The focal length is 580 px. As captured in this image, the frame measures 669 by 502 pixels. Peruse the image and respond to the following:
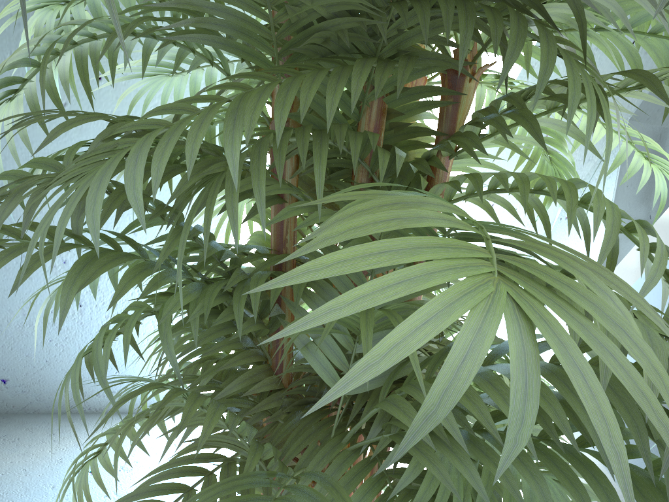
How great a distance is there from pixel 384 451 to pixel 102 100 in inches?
47.9

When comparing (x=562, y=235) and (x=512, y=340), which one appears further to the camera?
(x=562, y=235)

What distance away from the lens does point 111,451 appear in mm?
2097

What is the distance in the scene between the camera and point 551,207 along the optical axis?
201cm

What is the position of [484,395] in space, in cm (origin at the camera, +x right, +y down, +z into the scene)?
(13, 12, 49)

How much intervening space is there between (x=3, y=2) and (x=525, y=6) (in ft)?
3.87

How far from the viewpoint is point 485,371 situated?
1.41 feet

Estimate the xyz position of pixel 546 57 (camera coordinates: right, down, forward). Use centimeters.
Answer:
(15, -14, 41)

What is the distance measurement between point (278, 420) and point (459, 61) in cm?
39

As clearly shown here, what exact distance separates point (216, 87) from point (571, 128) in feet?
1.12

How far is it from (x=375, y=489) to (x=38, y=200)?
0.38 metres

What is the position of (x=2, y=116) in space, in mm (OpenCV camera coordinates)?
(-347, -140, 606)

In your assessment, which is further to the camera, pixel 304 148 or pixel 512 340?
pixel 304 148

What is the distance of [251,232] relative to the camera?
3.30ft

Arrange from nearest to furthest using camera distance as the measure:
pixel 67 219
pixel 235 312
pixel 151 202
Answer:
pixel 67 219 → pixel 235 312 → pixel 151 202

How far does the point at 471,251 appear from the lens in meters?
0.24

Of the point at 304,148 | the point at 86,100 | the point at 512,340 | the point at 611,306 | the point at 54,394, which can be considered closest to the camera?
the point at 512,340

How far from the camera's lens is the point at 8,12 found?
670 millimetres

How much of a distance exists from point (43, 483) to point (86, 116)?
1.78m

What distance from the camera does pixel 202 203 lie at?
55 cm

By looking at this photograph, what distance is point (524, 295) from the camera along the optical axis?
0.73 ft

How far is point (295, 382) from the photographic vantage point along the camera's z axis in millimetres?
648

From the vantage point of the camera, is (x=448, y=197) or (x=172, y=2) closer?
(x=172, y=2)
